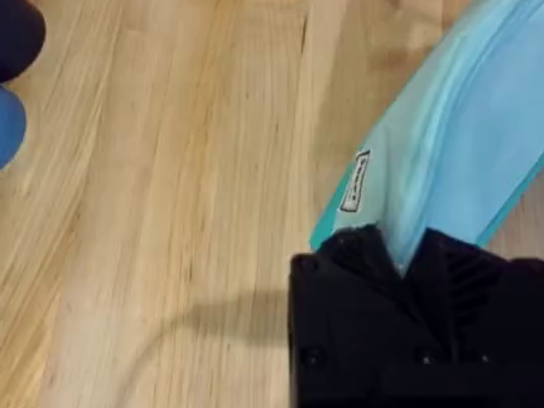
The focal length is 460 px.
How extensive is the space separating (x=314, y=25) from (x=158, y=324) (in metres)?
0.219

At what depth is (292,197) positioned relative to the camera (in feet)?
0.928

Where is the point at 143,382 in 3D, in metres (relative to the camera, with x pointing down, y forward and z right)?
(0.103, 0.268, -0.074)

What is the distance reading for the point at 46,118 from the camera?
0.330 meters

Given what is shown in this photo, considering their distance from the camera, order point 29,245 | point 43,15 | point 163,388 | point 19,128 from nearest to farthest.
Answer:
point 163,388 → point 29,245 → point 19,128 → point 43,15

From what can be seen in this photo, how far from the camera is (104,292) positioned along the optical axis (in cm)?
28.7

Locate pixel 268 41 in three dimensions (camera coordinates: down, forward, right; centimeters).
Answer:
(-11.2, 31.6, -0.2)

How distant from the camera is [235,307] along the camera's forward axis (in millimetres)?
271

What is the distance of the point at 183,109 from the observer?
31.3 cm

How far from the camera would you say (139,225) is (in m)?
0.295

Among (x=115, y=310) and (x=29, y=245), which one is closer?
(x=115, y=310)

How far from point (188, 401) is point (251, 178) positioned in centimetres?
13.5

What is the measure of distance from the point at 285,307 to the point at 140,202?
116 mm

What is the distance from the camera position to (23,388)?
27.9 cm

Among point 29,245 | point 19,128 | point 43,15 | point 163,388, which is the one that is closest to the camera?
point 163,388

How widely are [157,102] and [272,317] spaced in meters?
0.165

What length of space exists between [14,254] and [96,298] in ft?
0.221

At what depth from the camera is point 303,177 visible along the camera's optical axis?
285 millimetres

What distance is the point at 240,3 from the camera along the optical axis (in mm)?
328

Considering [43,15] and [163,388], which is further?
[43,15]

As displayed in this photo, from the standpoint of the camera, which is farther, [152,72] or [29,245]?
[152,72]

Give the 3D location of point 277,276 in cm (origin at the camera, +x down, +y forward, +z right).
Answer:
(4.2, 27.1, 0.3)

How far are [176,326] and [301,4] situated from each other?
0.753 ft
